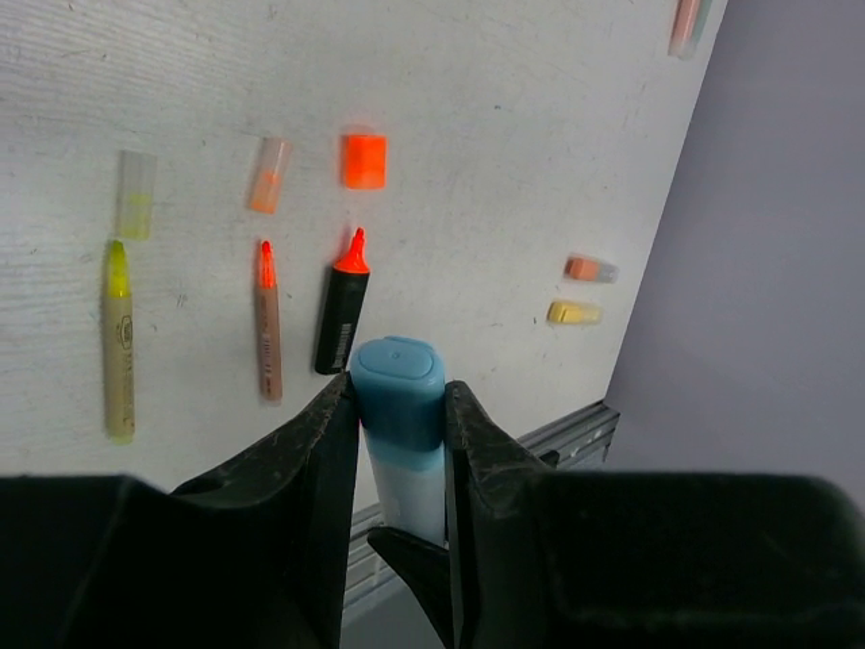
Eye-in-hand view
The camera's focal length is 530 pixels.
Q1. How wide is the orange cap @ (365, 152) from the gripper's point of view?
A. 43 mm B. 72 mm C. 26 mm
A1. C.

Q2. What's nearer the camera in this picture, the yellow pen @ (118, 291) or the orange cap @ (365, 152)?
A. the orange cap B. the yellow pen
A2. B.

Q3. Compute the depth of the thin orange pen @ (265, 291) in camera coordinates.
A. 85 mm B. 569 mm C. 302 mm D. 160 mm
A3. C.

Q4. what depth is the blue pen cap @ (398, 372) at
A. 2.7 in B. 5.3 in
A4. B.

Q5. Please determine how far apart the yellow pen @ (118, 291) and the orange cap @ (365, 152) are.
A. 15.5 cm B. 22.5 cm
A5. A.

